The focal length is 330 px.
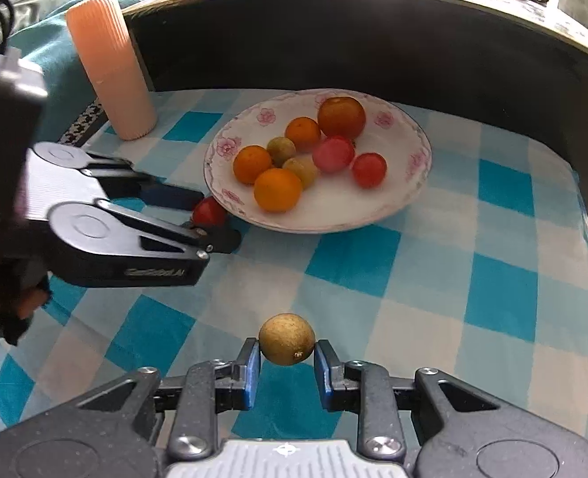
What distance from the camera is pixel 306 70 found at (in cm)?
32.9

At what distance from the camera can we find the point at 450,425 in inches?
2.20

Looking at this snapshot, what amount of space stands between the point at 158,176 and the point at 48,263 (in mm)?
214

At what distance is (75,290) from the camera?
237mm

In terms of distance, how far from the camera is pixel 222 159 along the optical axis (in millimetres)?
271

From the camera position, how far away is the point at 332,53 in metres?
0.299

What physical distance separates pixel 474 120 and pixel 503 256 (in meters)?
0.163

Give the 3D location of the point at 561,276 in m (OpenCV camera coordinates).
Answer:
(0.205, 0.022, 0.190)

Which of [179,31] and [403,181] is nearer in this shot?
[403,181]

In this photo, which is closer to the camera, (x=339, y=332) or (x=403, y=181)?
(x=339, y=332)

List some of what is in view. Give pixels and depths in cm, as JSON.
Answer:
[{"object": "checked cloth", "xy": [417, 282], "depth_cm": 20.8}, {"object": "small brown-green fruit", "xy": [286, 339], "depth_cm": 13.0}, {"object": "ribbed peach cup", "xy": [111, 65], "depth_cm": 27.5}]

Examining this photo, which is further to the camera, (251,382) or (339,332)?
(339,332)

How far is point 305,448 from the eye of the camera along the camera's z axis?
0.053m

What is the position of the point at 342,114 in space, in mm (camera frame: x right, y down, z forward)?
(40, -105, 262)

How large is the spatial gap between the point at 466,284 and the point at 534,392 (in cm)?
8.8

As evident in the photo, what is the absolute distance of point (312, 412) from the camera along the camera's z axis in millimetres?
168

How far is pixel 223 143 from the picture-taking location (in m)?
0.279

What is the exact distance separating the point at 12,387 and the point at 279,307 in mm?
249
